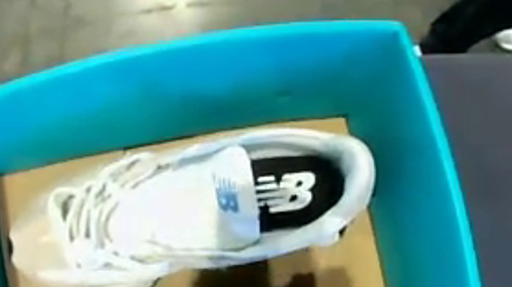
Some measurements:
1. Return the name of the smaller real object: the shoe at (253, 195) or the white tongue at (199, 205).
white tongue
2. Which direction, right or left, gets the black insole at (299, 186) over to the white tongue at (199, 205)?
left
3. If the robot picked up the shoebox at (216, 81), which way would it have to carry it in the image to reach the white tongue at (199, 205), down or up?
down
4. Against the shoebox at (216, 81), is the black insole at (299, 186) positioned right or left in this shot?
right
5. To get to the black insole at (299, 186), what vertical direction in the photo does the shoebox at (216, 81) need to move in?
down
6. To be placed on the shoebox at (216, 81), does the shoe at (253, 195) have to go down or up in the frame?
up
